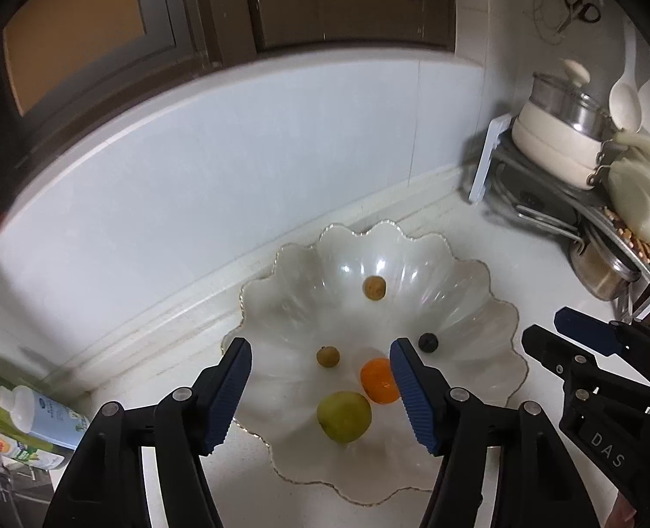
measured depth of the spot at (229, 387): 84 millimeters
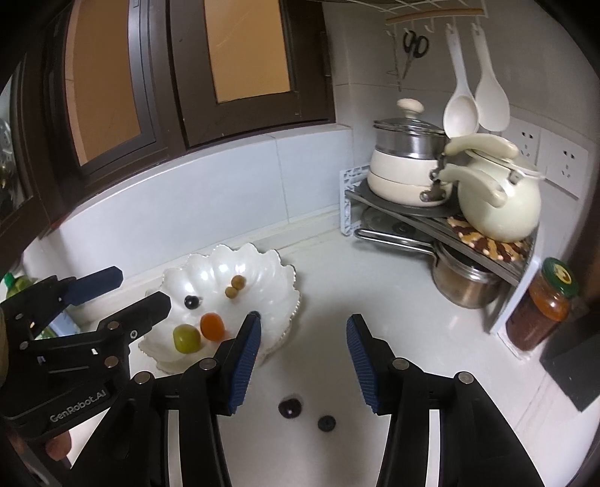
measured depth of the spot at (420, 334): 318 millimeters
